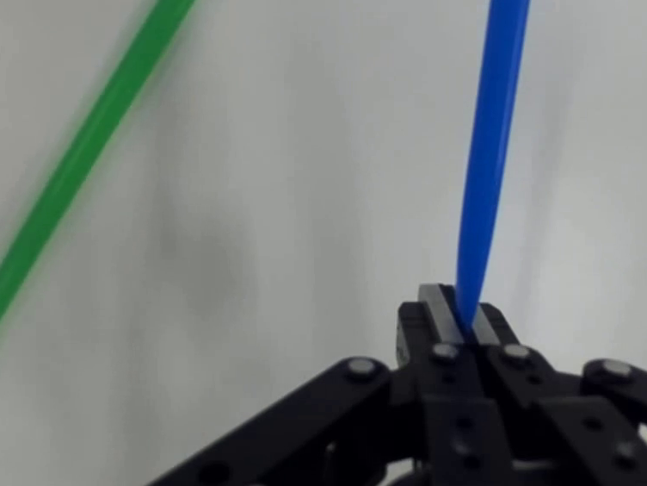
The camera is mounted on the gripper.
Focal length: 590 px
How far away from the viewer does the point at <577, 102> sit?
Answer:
22.0cm.
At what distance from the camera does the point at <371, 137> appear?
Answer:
20.1cm.
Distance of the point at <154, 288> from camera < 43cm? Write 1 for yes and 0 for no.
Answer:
1
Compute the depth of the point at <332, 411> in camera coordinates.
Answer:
10.5cm.
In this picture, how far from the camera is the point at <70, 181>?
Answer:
17.8cm.
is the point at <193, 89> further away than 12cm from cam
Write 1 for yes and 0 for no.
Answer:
1
